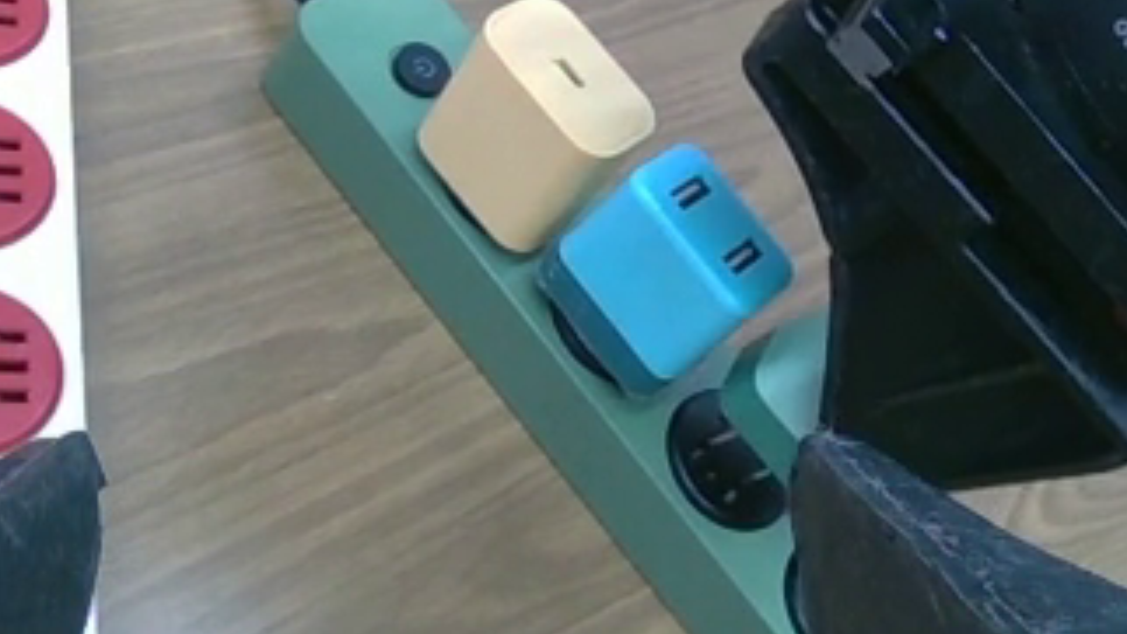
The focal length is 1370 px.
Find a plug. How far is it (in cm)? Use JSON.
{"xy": [673, 264], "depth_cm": 29.6}
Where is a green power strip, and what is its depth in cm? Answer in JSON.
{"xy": [330, 82], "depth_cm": 34.1}
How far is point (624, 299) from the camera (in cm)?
30.7
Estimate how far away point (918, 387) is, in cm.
26.7
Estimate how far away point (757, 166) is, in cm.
43.1
